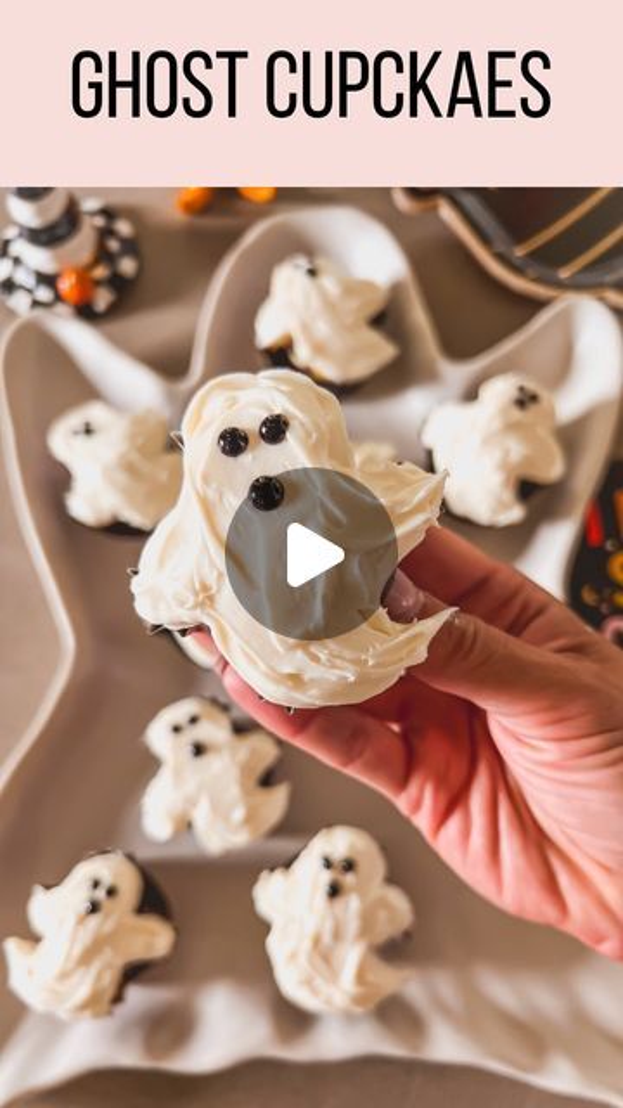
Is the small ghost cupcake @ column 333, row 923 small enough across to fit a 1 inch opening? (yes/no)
No.
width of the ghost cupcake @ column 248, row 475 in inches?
3.4 inches.
